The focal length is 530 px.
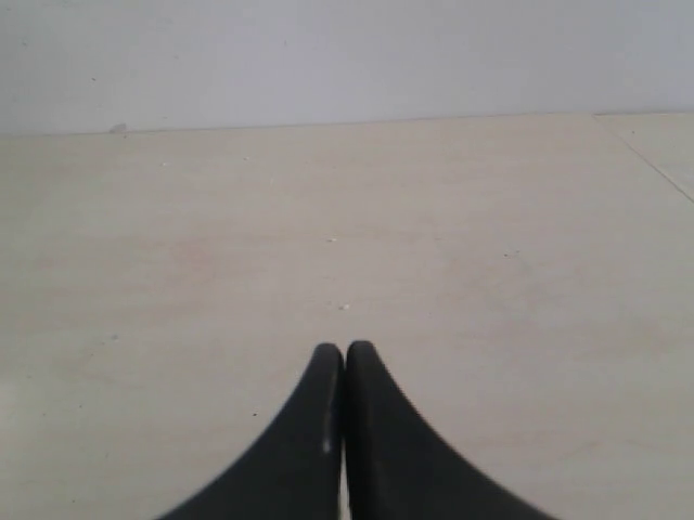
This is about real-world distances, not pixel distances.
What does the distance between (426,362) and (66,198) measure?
39.3 cm

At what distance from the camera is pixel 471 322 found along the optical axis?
1.253ft

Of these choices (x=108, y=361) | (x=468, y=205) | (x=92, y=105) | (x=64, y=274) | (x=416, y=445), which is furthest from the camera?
(x=92, y=105)

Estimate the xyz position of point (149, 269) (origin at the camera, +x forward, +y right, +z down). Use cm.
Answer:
(43.8, -16.1, 2.7)

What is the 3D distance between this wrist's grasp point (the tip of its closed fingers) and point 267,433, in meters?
0.042

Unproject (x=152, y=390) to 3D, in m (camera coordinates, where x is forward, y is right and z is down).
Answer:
(0.338, -0.122, 0.097)

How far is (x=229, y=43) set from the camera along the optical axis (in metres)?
0.605

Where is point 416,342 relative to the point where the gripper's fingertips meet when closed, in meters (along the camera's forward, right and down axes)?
(0.246, 0.049, 0.042)

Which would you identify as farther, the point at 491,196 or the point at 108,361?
the point at 491,196

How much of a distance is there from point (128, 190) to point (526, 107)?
1.562 feet

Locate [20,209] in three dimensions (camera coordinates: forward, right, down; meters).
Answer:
(0.518, -0.313, -0.025)

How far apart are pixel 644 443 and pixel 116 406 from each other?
0.309 m

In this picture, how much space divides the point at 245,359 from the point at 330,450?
293mm

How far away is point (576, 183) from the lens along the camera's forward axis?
542 mm

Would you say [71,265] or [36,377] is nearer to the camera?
[36,377]

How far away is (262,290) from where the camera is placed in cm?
41.4

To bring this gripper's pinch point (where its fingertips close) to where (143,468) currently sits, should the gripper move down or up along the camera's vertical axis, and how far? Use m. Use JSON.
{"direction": "down", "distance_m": 0.096}

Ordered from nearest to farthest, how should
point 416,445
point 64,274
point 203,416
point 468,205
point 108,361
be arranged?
point 416,445, point 203,416, point 108,361, point 64,274, point 468,205

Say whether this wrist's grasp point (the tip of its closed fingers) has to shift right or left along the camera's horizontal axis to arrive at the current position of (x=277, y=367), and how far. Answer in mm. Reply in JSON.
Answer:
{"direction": "left", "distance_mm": 45}

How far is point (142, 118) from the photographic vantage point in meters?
0.653

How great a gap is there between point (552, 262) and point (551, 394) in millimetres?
138

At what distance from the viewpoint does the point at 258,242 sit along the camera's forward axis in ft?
1.529

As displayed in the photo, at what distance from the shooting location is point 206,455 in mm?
301

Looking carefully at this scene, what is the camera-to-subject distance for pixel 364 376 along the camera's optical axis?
9.8cm

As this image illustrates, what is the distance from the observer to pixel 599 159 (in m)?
0.583

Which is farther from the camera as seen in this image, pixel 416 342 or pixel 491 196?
pixel 491 196

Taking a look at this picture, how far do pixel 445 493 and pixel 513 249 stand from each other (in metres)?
0.409
